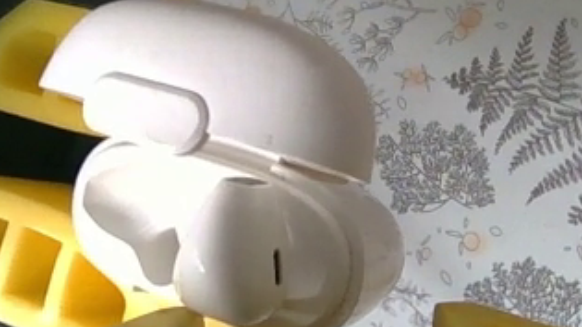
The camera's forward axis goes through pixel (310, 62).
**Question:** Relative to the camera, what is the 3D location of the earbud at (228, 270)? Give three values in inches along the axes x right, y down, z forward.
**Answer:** -0.4, 0.9, 3.1

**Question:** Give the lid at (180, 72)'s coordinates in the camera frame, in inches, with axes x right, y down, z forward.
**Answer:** -0.6, 0.0, 3.1

